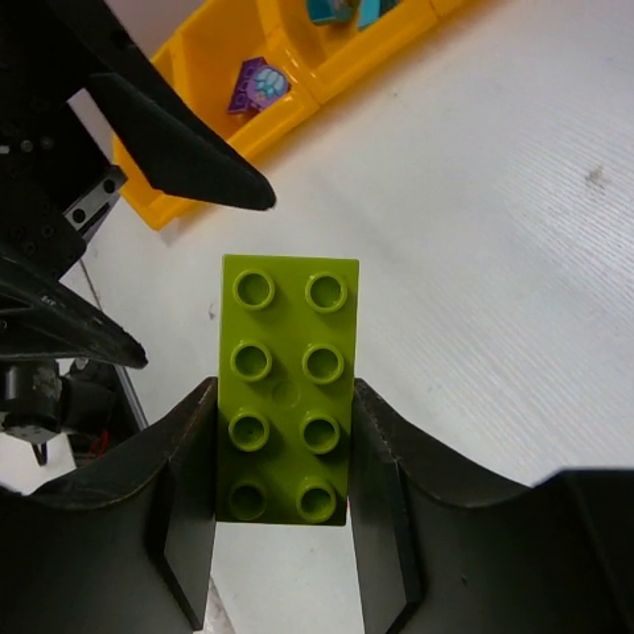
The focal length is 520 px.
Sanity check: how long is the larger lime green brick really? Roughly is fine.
6 centimetres.
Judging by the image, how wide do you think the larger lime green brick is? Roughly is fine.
3 centimetres.
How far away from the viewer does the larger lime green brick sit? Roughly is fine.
12 centimetres.
